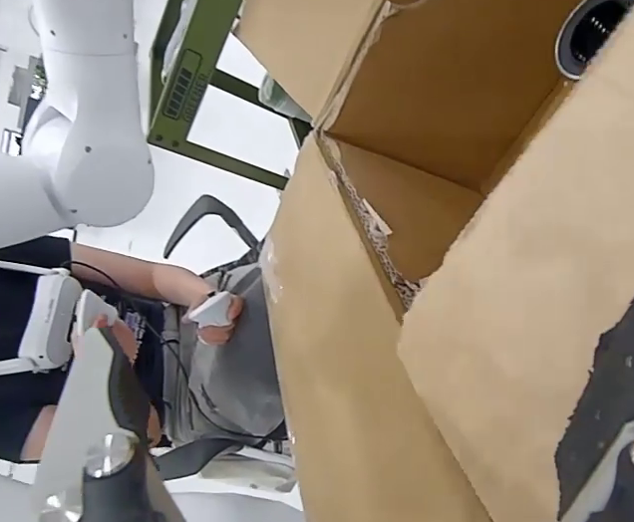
Let me know the depth of the point at <348, 488>. Roughly is fine.
roughly 0.22 m

Find out if the point at <447, 146> is farther than 0.61 m from the camera
Return a boolean.
false

Depth to the point at <44, 270>, please. Roughly is fine.
roughly 0.84 m

